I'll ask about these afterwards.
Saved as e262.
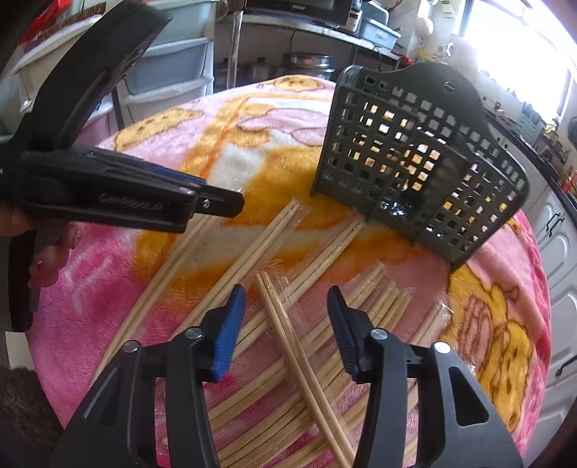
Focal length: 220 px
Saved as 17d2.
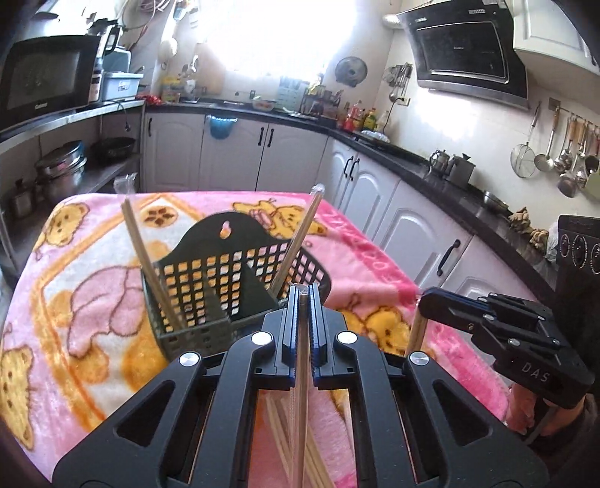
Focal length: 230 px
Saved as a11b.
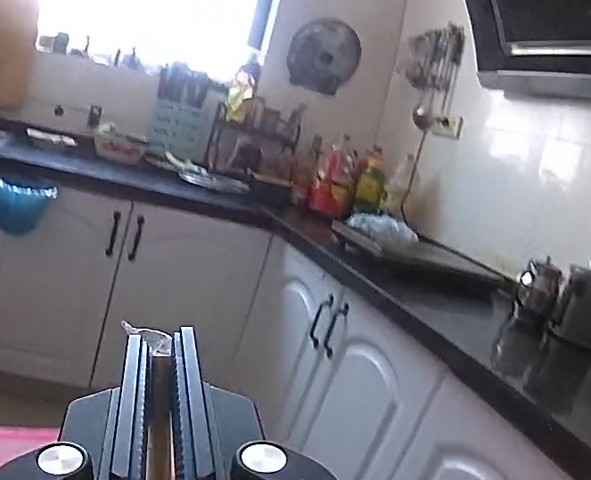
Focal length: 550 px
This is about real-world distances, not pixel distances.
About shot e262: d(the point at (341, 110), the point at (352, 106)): 1.0 cm
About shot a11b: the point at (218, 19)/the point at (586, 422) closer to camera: the point at (586, 422)
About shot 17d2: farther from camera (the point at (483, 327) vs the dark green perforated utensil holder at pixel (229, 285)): the dark green perforated utensil holder at pixel (229, 285)
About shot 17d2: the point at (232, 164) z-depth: 143.0 cm
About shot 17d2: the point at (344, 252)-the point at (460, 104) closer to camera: the point at (344, 252)
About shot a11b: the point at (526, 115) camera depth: 150.4 cm
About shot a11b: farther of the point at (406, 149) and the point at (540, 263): the point at (406, 149)
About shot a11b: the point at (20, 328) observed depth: 138.1 cm
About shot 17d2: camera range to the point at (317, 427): 19.1 cm
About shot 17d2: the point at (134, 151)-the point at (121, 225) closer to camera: the point at (121, 225)
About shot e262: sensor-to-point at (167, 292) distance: 13.2 cm
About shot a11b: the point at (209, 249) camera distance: 151.9 cm
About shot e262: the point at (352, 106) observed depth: 13.1 cm
